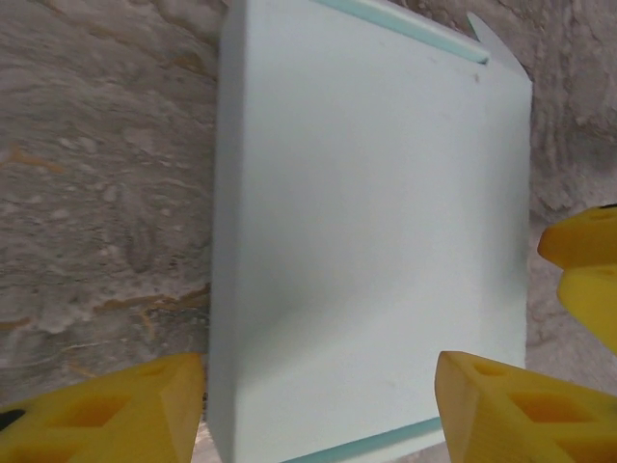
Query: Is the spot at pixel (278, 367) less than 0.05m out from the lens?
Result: no
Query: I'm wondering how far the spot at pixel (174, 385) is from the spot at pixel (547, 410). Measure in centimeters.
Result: roughly 7.2cm
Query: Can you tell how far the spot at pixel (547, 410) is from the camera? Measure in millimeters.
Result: roughly 70mm
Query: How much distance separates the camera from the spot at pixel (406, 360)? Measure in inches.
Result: roughly 5.3in
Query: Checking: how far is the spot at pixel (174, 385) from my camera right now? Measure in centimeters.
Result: roughly 7.6cm
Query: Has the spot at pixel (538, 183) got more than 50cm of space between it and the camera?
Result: no
